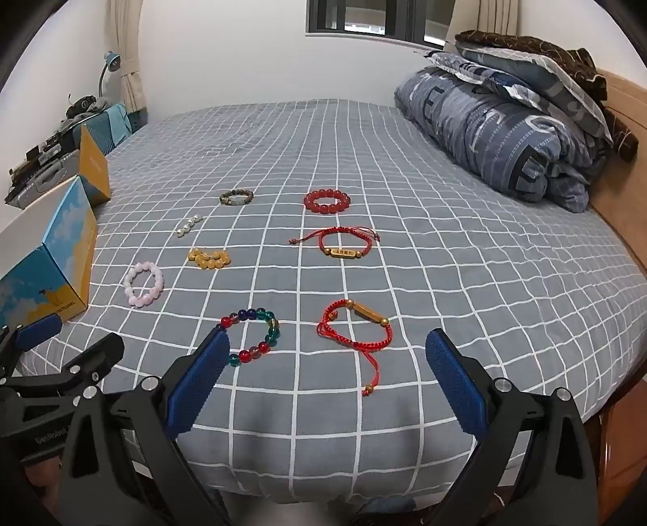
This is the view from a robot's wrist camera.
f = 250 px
(1) How far away does the point at column 358, row 155 sit from the point where this was shot? A rough figure will do. Tell me briefly.
Solution: The camera is separated from the point at column 358, row 155 by 63 cm.
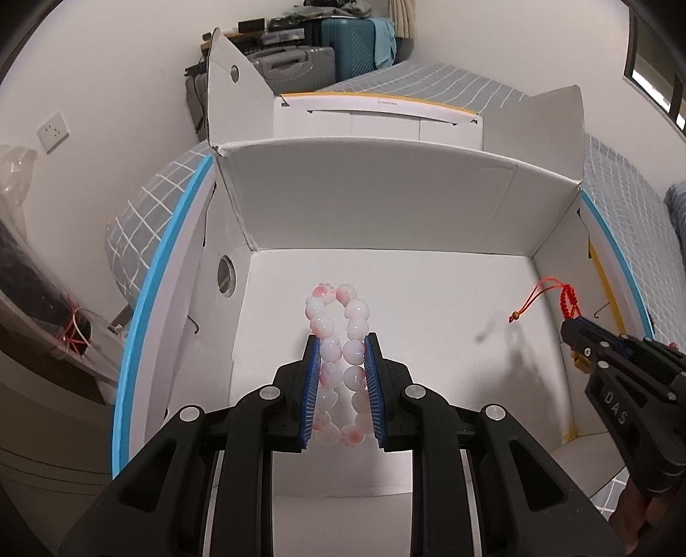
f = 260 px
(2) How far away does the point at column 278, row 149 sit from the point where this was shot? A rough figure will do. Tell me briefly.
Solution: The camera is separated from the point at column 278, row 149 by 16 cm.
